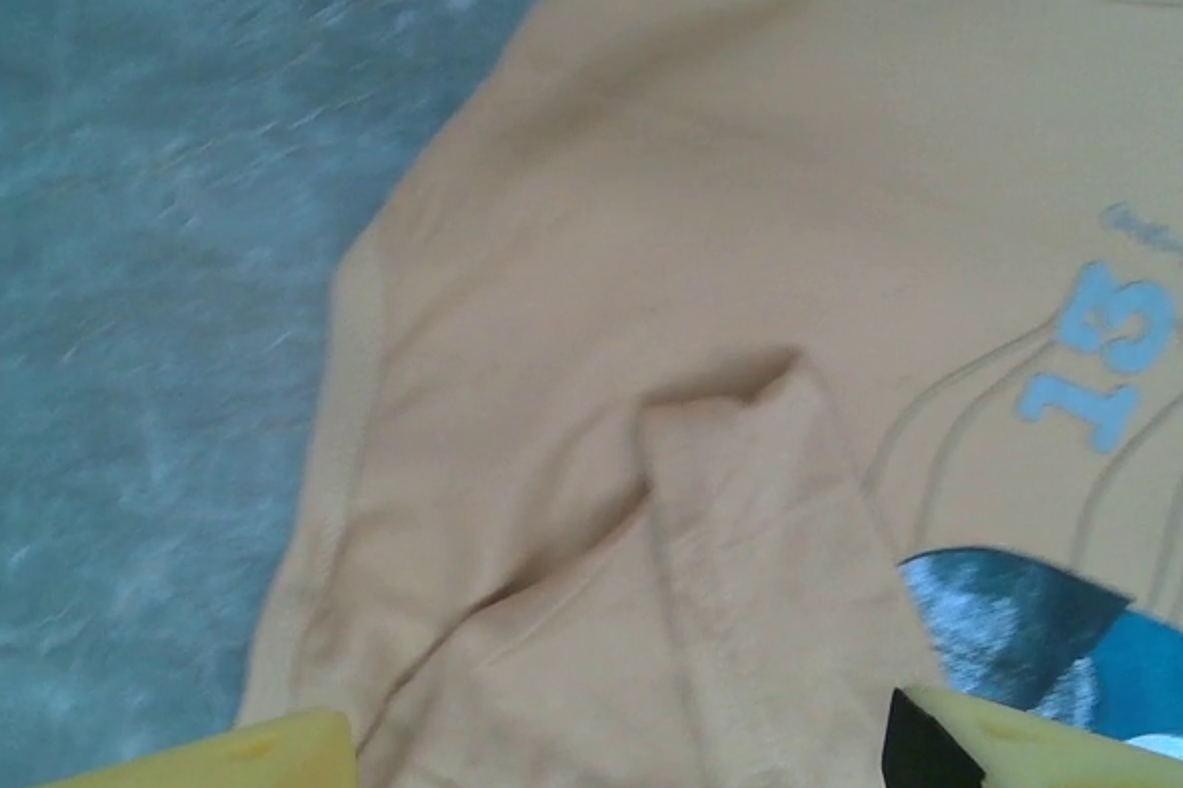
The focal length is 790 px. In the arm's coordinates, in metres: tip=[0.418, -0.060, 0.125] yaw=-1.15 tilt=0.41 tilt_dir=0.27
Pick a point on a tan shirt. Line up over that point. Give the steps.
Tan shirt: pixel (806, 270)
Where the gripper would land: (594, 552)
Gap right in the image ≈ 0.055 m
Gap up in the image ≈ 0.071 m
Image right, in the arm's axes = (cos(yaw), sin(yaw)) = (cos(-1.15), sin(-1.15)) = (0.408, -0.913)
Image up, in the arm's axes = (-sin(yaw), cos(yaw)) = (0.913, 0.408)
Move = gap right × image right + gap up × image up = 0.055 × (0.408, -0.913) + 0.071 × (0.913, 0.408) = (0.087, -0.021) m
Target = tip + move = (0.418, -0.060) + (0.087, -0.021) = (0.505, -0.081) m
Distance to move = √(0.087² + (-0.021)²) = 0.089 m
Lined up before the move (within 0.02 m)? 0.089 ≥ 0.02, so no
